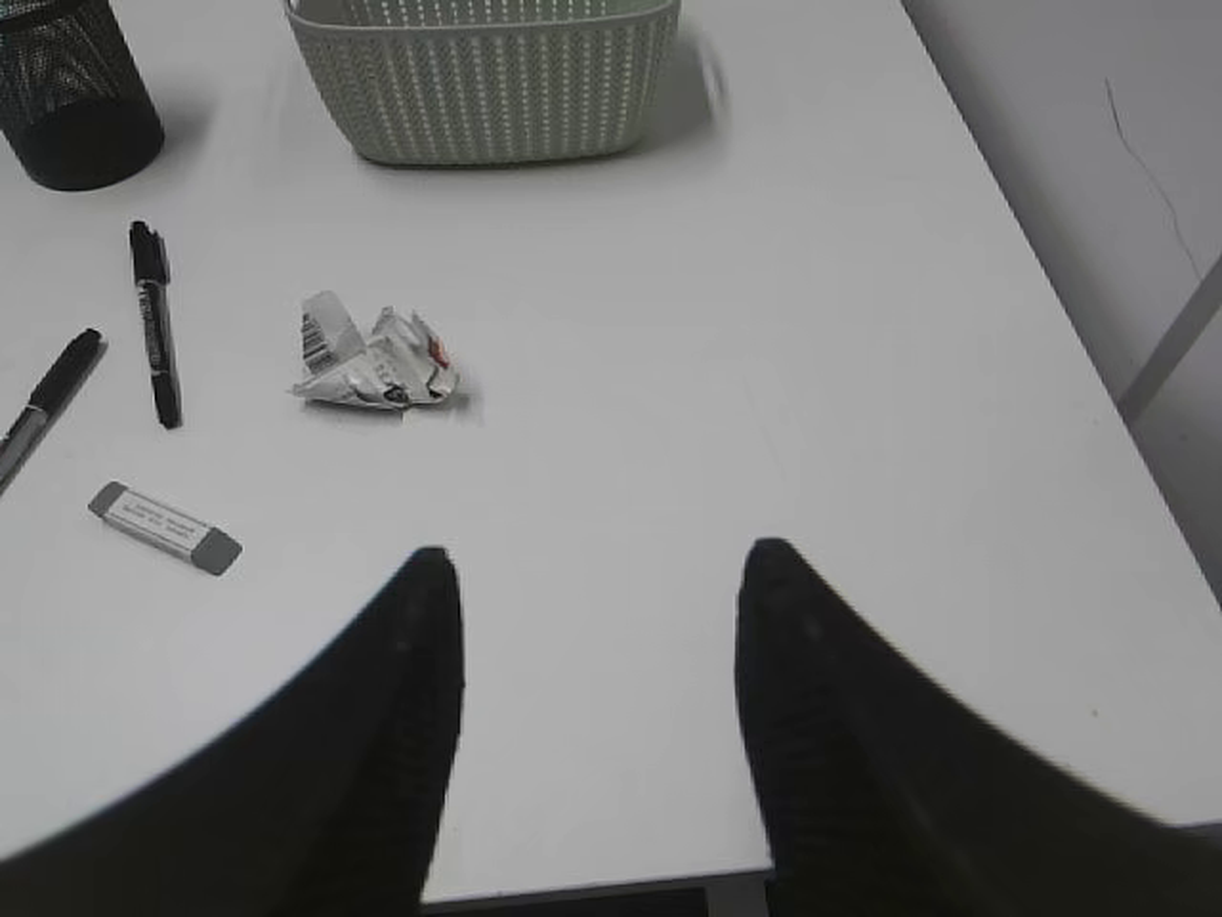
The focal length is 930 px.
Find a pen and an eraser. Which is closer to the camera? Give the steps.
Pen: pixel (153, 319), depth ≈ 43.4 cm
Eraser: pixel (165, 528), depth ≈ 36.3 cm
Compare the depths: 36.3 < 43.4
Closer: eraser
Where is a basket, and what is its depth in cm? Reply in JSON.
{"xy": [487, 77], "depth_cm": 46.1}
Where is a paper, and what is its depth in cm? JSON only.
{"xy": [377, 360], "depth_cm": 41.1}
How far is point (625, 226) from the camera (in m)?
0.484
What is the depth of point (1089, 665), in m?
0.340
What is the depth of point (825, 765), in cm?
8.5
